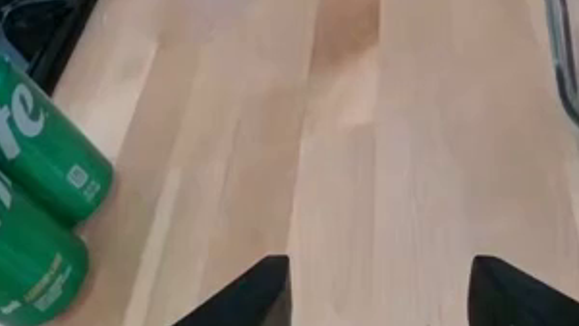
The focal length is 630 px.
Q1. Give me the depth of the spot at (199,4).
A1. 525 millimeters

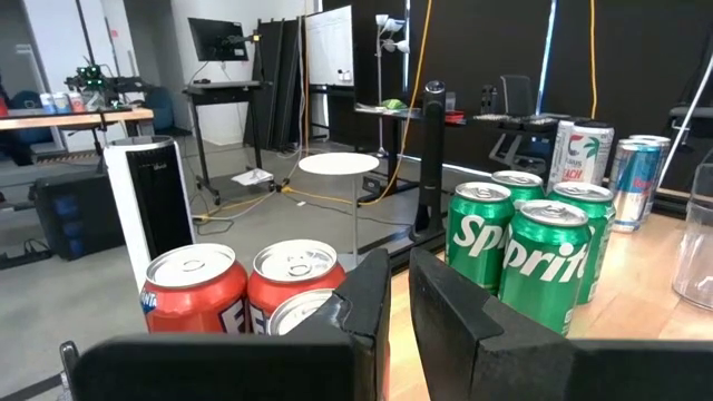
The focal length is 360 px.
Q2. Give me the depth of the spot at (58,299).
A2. 1937 millimeters

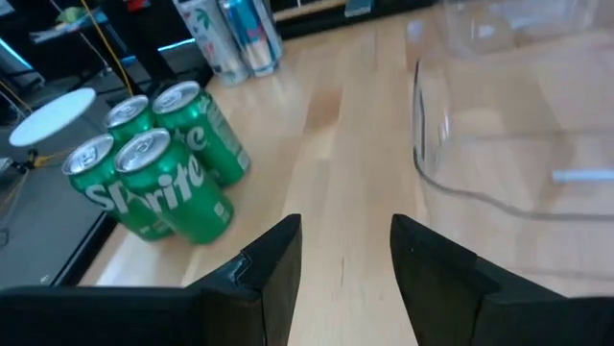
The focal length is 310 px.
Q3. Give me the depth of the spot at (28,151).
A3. 3136 millimeters

